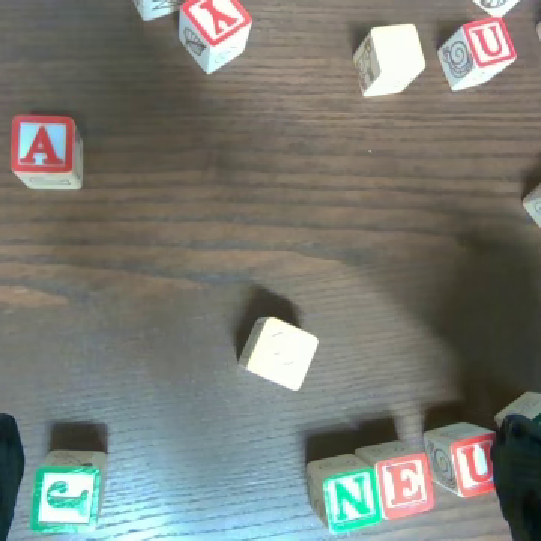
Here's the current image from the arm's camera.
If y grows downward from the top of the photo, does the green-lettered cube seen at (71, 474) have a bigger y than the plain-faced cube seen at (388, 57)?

yes

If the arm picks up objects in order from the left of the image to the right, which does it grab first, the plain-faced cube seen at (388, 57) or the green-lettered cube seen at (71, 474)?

the green-lettered cube

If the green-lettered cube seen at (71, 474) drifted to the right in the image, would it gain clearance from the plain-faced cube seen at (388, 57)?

no

